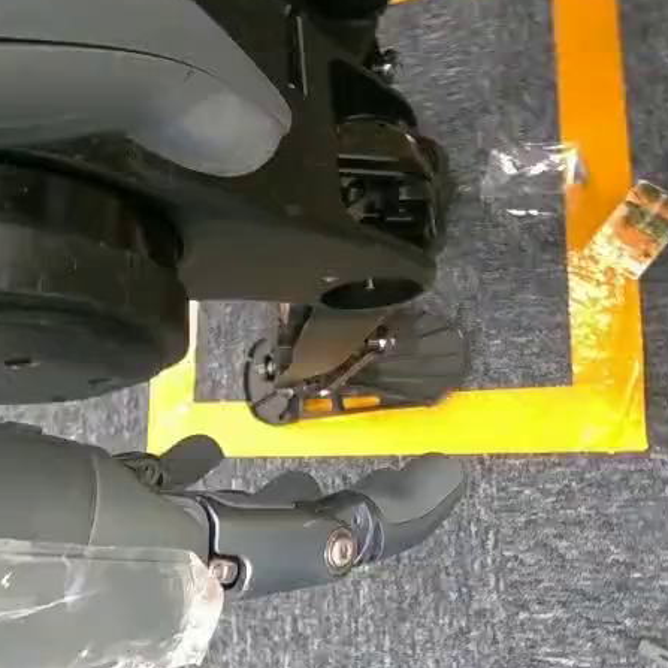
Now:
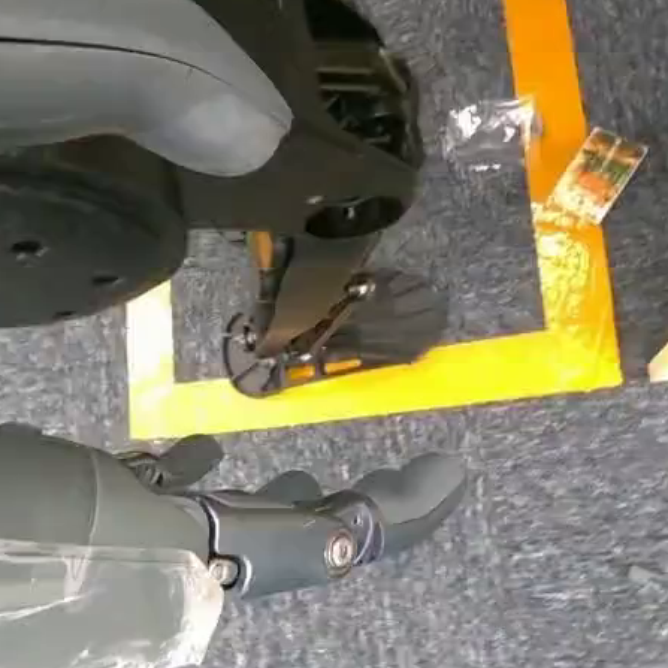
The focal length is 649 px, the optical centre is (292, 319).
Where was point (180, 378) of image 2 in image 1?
[199, 398]
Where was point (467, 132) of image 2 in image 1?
[507, 173]
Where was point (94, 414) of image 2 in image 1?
[114, 425]
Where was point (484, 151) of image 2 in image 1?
[523, 195]
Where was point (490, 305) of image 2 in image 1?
[517, 354]
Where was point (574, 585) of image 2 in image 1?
[580, 652]
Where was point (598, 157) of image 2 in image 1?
[641, 211]
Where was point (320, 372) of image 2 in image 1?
[338, 407]
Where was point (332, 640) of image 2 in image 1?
out of view
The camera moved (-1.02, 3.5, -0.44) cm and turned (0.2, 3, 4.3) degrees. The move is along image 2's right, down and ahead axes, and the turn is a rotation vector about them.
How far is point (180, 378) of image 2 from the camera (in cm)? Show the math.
Match in image 1: (199, 398)
Lens distortion: small
Without the rotation = (199, 398) rotated by (-0.2, -3, -4.3) degrees = (170, 409)
Parallax in y = 409 − 378 = 31 px
Pixels from centre = 409 − 319 = 90 px
Depth = (focal length × move down − pixels from centre × move ahead) ÷ parallax = (649 × 3.5 − 90 × (-0.44)) ÷ 31 = (2271.5 − (-39.6)) ÷ 31 = 2311.1 ÷ 31 = 74.6 cm
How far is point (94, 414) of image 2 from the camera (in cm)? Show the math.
Match in image 1: (114, 425)
Lens distortion: small
Without the rotation = (114, 425) rotated by (-0.2, -3, -4.3) degrees = (86, 444)
Parallax in y = 444 − 414 = 30 px
Pixels from centre = 444 − 319 = 125 px
Depth = (focal length × move down − pixels from centre × move ahead) ÷ parallax = (649 × 3.5 − 125 × (-0.44)) ÷ 30 = (2271.5 − (-55)) ÷ 30 = 2326.5 ÷ 30 = 77.5 cm
